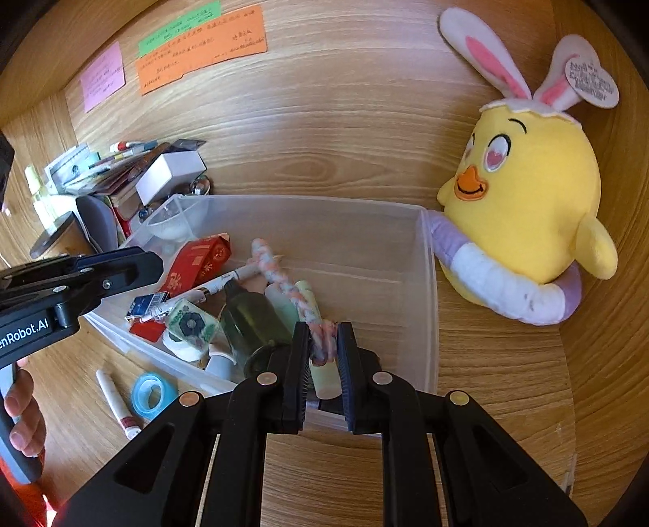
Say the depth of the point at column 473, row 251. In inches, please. 5.2 in.
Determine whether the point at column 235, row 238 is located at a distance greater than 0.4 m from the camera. No.
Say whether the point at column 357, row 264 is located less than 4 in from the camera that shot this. No.
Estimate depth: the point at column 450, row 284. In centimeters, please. 21.6 cm.
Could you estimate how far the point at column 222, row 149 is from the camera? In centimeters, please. 28.2 cm.
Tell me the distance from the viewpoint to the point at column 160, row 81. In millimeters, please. 213 mm.
